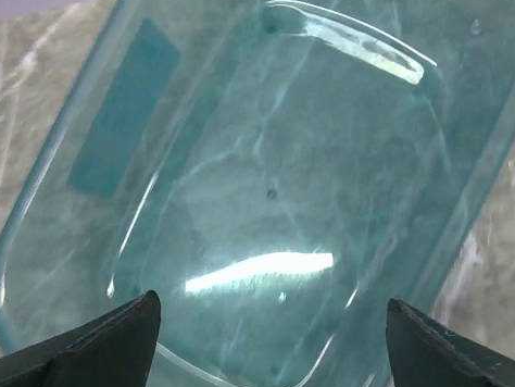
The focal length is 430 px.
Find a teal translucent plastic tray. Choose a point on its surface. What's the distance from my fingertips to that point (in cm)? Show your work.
Where the fingertips would meet: pixel (271, 306), depth: about 14.9 cm
Teal translucent plastic tray: pixel (51, 210), depth: about 35.2 cm
Ahead = object depth - fingertip depth = 35.2 - 14.9 = 20.3 cm
Right of the fingertips: about -19.2 cm
Down from the fingertips: about -5.6 cm
Straight-line distance = sqrt(ahead^2 + right^2 + down^2) = sqrt(20.3^2 + (-19.2)^2 + (-5.6)^2) = 28.5 cm
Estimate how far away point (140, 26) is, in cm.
27.9
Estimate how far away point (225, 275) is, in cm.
33.2
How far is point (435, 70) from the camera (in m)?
0.323
